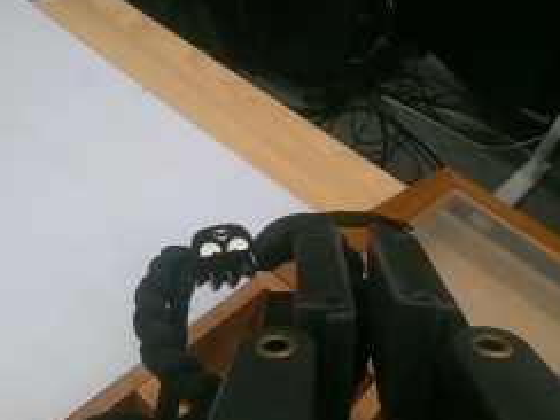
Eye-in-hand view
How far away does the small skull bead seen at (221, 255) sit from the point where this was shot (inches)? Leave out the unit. 3.7
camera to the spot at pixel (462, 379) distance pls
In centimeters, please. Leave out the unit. 6.2
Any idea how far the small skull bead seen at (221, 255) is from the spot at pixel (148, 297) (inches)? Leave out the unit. 0.6
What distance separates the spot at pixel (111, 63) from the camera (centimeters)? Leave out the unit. 42.1
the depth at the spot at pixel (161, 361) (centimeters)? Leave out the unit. 8.3
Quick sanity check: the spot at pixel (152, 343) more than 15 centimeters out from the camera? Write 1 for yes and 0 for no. 0
